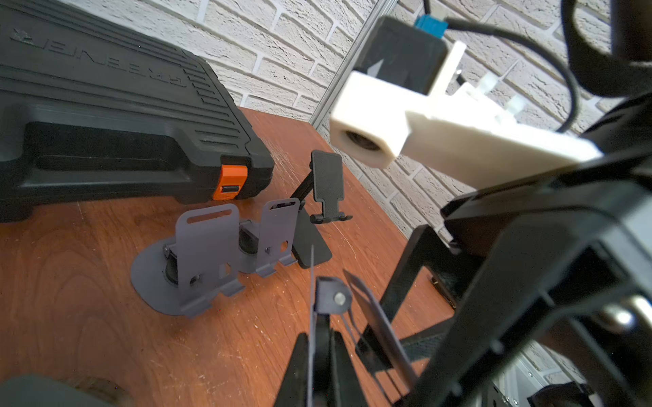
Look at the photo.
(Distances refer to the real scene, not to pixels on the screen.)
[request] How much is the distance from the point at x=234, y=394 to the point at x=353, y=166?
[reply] 0.639 metres
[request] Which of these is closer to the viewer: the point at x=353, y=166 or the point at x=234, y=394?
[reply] The point at x=234, y=394
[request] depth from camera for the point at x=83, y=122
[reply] 0.202 metres
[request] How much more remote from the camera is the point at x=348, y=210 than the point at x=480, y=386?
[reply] 0.474 metres
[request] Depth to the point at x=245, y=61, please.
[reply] 0.517 metres
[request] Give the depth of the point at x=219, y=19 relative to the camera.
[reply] 0.434 metres
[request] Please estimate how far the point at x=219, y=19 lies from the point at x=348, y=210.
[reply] 0.440 metres
